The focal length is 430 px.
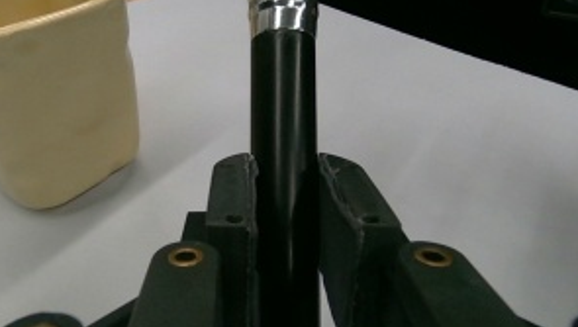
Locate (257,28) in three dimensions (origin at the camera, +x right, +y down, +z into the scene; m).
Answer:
(-0.007, -0.029, 0.090)

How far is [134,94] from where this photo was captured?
0.757ft

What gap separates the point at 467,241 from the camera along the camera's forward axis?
0.855 ft

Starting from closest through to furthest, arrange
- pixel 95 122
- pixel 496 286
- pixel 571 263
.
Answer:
pixel 95 122 < pixel 496 286 < pixel 571 263

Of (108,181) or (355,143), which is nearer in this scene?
(108,181)

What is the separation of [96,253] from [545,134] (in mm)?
345

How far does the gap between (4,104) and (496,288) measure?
0.260m

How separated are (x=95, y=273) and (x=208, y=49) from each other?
25.0 centimetres

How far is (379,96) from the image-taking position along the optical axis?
371 millimetres

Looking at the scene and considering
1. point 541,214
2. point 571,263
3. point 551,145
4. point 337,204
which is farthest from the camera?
point 551,145

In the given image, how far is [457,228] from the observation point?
0.269 m

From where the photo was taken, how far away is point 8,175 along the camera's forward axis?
0.199m

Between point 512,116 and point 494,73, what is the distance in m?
0.075

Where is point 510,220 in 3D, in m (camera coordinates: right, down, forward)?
(0.136, 0.035, 0.280)

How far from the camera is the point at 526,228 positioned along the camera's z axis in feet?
0.907

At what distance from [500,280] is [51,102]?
24.8 centimetres

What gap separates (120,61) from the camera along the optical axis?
20.9 centimetres

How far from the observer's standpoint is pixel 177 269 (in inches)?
2.50

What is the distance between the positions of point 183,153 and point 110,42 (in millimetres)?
100

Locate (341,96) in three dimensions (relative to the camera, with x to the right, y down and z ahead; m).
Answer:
(0.043, -0.056, 0.363)

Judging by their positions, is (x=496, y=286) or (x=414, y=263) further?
(x=496, y=286)

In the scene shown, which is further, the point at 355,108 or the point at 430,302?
the point at 355,108

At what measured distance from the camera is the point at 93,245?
0.216 meters
